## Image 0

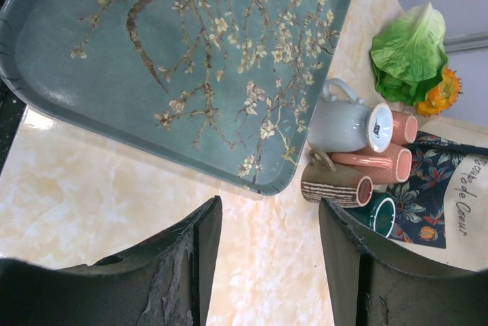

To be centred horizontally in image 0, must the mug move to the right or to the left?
Left.

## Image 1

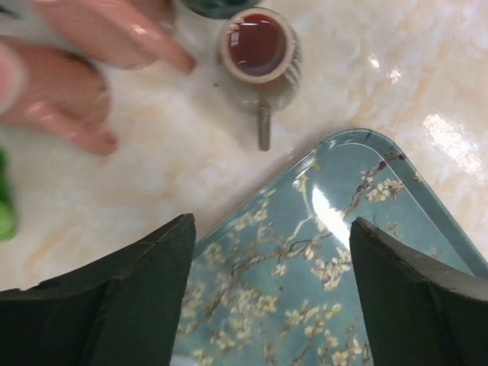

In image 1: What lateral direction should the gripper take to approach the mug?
Left.

